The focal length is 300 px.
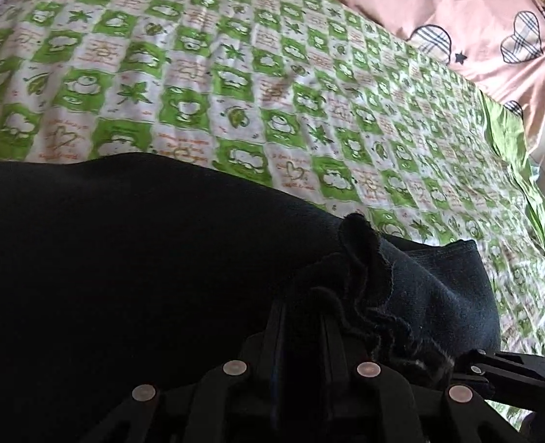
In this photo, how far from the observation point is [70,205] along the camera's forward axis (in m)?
0.107

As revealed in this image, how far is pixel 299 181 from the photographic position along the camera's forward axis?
215mm

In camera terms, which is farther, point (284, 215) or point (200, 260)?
point (284, 215)

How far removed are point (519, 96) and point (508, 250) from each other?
0.743 m

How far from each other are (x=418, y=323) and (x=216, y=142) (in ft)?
0.537

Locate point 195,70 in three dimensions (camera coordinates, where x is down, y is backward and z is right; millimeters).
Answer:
(-126, -224, -67)

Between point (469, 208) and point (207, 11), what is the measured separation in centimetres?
41.3

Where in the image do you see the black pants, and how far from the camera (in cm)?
(115,277), 10.5 cm

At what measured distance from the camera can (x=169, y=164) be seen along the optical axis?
13.5cm

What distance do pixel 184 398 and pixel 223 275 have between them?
5.7cm

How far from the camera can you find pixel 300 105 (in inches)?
10.65

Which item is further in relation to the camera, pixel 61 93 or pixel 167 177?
pixel 61 93

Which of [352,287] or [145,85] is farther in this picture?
[145,85]

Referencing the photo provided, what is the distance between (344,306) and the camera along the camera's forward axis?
0.350 ft

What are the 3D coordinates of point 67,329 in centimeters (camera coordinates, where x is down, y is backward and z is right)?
(3.9, -8.9, -7.8)

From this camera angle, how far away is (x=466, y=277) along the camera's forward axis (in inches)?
6.72

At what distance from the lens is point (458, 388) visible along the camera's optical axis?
0.061 metres

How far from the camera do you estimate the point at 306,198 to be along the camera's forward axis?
0.208m
